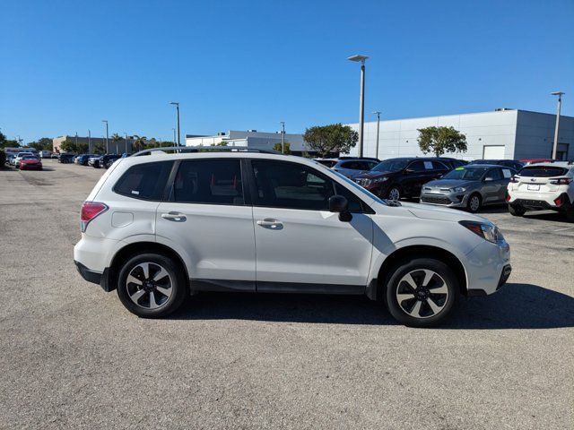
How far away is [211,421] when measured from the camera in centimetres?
283

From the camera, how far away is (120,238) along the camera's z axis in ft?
14.5

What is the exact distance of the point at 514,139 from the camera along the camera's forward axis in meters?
52.3

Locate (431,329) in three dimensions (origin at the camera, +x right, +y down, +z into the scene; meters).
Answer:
(1.43, 1.13, 4.35)

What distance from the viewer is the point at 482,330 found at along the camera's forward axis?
4.36 m

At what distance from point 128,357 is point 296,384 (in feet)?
4.77

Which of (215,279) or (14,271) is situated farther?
(14,271)

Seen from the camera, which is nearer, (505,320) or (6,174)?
(505,320)

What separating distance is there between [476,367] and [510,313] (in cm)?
153

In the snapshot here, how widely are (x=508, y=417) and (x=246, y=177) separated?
3011mm

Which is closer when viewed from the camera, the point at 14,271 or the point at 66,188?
the point at 14,271

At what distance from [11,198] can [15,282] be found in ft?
42.4

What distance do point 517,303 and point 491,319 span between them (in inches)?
29.5

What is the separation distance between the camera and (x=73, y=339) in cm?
405

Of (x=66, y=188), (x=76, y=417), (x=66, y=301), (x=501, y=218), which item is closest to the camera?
(x=76, y=417)

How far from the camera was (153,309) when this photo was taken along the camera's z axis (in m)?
4.50

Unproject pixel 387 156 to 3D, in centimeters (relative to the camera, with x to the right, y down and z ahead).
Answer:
(1582, -921, 6906)

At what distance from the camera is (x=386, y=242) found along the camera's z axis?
4.27 m

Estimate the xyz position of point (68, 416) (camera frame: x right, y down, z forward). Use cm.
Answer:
(-142, 131, 286)

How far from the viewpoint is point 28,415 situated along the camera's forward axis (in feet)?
9.39

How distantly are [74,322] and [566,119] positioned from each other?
219 feet

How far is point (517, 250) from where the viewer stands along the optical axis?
8.16 m

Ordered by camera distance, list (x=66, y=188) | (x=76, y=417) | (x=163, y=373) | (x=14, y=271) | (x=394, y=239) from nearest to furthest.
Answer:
(x=76, y=417) < (x=163, y=373) < (x=394, y=239) < (x=14, y=271) < (x=66, y=188)
